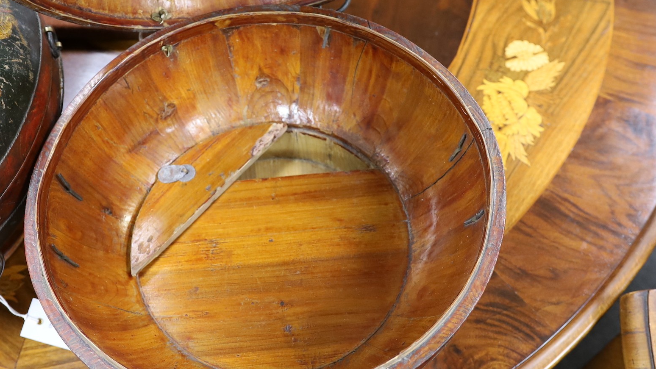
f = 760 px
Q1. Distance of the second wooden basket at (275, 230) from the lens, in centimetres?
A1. 66.3cm

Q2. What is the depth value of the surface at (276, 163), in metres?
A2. 0.747m

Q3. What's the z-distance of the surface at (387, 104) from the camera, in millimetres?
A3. 668mm

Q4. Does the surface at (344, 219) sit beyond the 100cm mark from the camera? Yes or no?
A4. No

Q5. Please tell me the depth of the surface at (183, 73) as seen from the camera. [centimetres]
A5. 68.3cm

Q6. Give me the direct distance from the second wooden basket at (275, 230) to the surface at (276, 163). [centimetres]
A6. 10.2cm

